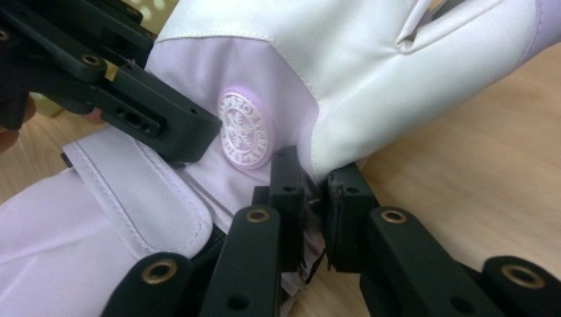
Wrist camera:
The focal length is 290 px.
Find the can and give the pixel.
not visible
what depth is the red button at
can't see any red button
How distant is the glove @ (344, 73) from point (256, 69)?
~1.1 inches
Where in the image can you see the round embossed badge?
(242, 131)
